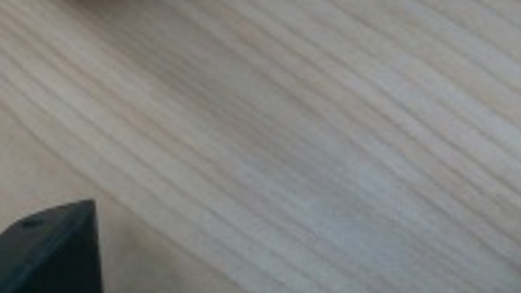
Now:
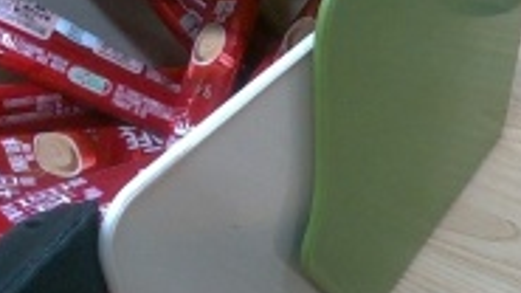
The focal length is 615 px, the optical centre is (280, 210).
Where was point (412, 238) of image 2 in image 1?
out of view
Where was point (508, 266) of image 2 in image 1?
out of view
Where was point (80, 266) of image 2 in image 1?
on the gripper
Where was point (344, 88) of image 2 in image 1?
out of view
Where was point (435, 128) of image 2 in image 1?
out of view
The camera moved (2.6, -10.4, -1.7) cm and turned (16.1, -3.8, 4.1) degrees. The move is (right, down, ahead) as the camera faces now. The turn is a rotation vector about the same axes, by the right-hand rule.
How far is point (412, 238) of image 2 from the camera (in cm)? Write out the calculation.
Match in image 1: out of view, so can't triangulate
Depth ≈ 21.0 cm
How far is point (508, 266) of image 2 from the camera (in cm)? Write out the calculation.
Match in image 1: out of view, so can't triangulate
Depth ≈ 21.9 cm
